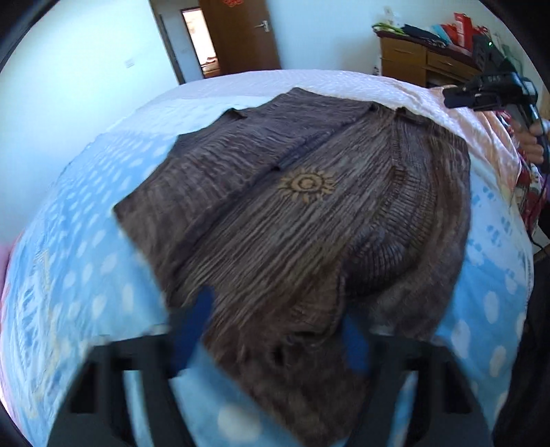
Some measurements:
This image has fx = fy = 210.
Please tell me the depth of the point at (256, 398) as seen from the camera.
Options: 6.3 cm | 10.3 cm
10.3 cm
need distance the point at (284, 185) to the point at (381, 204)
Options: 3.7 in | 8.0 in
3.7 in
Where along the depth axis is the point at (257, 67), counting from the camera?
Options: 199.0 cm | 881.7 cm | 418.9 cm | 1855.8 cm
199.0 cm
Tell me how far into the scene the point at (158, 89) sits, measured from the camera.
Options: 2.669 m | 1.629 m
1.629 m
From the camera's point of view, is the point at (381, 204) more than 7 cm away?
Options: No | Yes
Yes
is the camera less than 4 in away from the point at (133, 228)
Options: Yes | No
No
